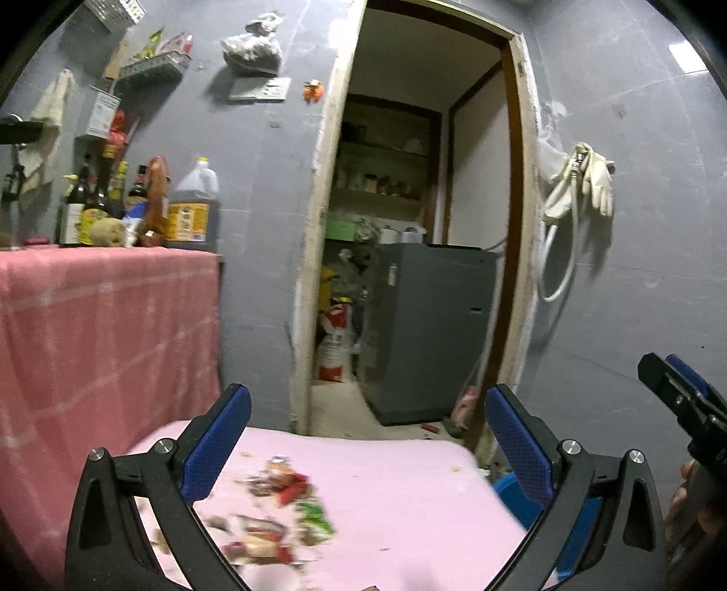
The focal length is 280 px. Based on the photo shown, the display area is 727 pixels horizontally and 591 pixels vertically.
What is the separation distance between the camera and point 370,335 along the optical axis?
1473 millimetres

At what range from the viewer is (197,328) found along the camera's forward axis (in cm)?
49.7

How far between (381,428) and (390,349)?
1.316ft

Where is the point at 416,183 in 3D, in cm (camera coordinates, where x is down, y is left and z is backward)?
(-94.5, -39.7, -197.4)

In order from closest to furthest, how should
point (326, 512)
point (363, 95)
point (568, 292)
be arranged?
1. point (326, 512)
2. point (568, 292)
3. point (363, 95)

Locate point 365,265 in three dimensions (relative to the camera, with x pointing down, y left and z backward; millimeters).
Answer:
(-250, -2, -1668)

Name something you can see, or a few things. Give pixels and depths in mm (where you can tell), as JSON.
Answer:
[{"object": "trash", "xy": [312, 519], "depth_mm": 204}, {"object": "grey cabinet", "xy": [431, 332], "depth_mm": 1196}, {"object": "pink checked cloth", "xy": [105, 328]}]

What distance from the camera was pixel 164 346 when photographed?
1.201 feet

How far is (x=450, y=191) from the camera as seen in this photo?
1822mm

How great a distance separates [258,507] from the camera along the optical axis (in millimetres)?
224

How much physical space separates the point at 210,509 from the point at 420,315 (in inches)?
41.99

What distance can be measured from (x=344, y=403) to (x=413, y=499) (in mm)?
1232

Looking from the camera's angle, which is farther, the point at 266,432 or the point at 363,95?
the point at 363,95

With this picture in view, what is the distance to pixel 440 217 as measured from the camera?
1927 millimetres

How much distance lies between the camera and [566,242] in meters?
0.738

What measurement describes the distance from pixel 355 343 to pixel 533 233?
123.4 cm

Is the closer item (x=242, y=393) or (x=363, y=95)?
(x=242, y=393)

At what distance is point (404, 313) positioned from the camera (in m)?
1.152
